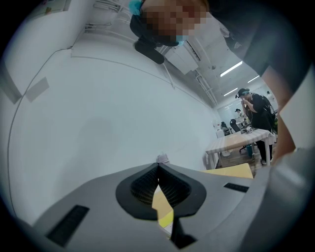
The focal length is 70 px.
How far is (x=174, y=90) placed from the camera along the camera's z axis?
1355mm

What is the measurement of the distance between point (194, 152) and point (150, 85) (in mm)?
1136

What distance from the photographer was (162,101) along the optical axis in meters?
0.94

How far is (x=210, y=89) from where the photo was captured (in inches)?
113.52

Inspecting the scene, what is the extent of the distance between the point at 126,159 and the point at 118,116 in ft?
1.04

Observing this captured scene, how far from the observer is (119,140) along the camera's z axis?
0.47 meters

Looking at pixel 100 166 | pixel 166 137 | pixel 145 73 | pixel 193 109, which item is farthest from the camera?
pixel 193 109

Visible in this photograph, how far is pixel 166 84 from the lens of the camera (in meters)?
1.26

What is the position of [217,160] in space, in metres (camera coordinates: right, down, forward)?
(1.762, 1.016, 1.729)

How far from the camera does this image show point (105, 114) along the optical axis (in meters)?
0.47

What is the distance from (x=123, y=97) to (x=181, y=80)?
2.16m

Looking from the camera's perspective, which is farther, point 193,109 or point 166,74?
point 193,109

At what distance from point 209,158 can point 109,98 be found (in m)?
1.61

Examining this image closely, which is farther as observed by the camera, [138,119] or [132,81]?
[132,81]

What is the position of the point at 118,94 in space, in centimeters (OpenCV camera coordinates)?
(-34.9, -28.7, 58.6)

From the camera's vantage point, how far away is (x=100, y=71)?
0.53 m

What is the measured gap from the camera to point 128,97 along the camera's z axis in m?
0.64
